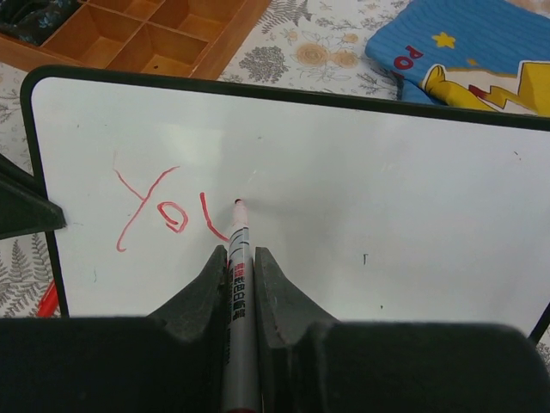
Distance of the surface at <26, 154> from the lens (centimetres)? 37.9cm
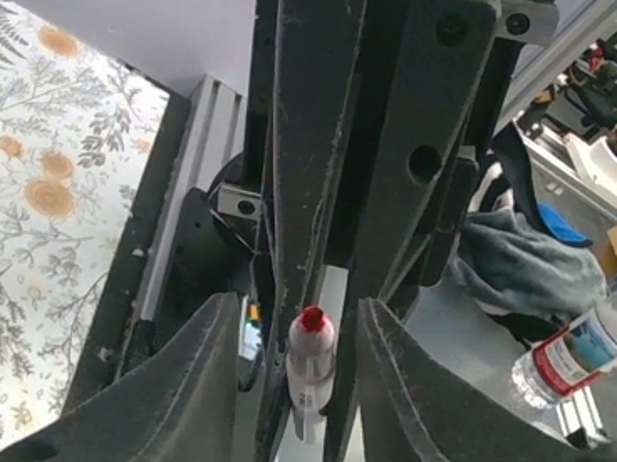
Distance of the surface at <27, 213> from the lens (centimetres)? 54.8cm
